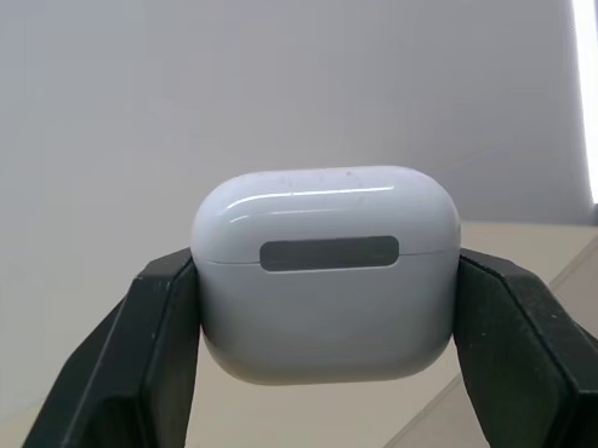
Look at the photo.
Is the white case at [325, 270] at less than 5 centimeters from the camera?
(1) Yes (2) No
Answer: 2
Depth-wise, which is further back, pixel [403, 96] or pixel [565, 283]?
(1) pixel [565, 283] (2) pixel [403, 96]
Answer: 2
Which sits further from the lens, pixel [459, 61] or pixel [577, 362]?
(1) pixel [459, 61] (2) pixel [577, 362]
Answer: 1
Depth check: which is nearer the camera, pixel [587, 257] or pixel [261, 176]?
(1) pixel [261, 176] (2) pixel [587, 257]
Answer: 1
